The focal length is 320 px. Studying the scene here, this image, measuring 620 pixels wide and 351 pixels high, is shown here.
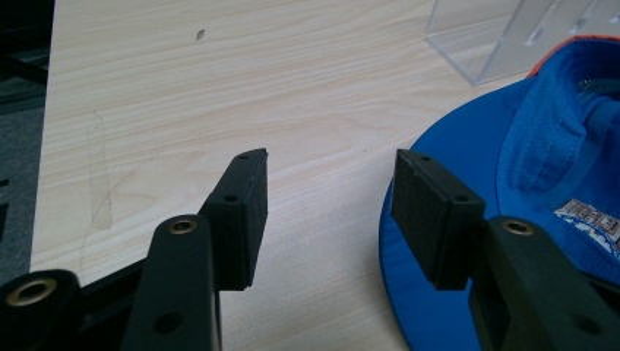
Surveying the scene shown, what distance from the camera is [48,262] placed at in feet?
0.488

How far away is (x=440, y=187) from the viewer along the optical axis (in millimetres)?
83

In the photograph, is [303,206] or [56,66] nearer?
[303,206]

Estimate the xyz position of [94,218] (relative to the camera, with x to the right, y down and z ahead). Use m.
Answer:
(-0.110, 0.023, 0.162)

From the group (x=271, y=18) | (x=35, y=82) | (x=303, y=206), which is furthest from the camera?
(x=35, y=82)

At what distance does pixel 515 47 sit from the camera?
0.203m

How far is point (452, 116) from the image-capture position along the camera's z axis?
5.60 inches

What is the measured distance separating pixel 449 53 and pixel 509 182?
13.0cm

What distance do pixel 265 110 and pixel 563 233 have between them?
0.175 meters

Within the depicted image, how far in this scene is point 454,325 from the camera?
12.1 centimetres

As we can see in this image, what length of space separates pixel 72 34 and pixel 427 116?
0.283 meters

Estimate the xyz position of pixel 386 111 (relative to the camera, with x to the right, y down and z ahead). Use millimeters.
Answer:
(52, -42, 209)

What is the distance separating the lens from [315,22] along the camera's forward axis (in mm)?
268

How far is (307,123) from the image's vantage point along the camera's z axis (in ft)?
0.661

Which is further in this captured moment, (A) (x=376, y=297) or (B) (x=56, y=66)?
(B) (x=56, y=66)

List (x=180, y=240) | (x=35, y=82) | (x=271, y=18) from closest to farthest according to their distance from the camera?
1. (x=180, y=240)
2. (x=271, y=18)
3. (x=35, y=82)

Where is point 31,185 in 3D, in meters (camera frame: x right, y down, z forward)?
(-0.743, 0.027, 0.841)

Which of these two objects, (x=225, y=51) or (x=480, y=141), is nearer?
(x=480, y=141)

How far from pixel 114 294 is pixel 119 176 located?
0.430 feet

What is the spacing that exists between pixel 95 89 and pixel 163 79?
0.148 ft

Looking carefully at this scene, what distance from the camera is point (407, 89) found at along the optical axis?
0.222 meters

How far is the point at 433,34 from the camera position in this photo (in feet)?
0.831

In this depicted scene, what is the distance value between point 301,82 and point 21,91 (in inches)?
50.04
